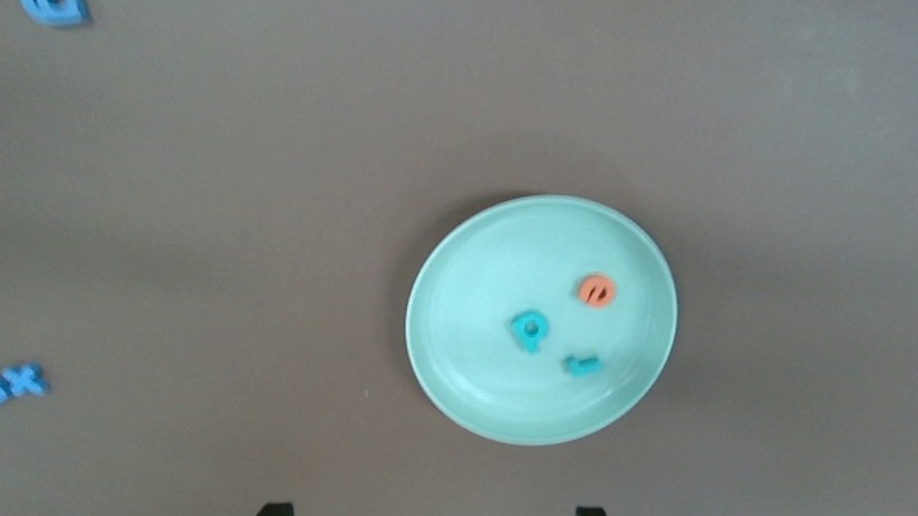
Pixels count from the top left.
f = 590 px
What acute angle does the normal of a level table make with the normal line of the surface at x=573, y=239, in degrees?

5°.

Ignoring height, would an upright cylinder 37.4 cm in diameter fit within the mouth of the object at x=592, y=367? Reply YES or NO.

NO.

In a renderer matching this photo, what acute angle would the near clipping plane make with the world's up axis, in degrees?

72°.

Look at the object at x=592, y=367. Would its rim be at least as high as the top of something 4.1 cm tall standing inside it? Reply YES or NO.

NO.

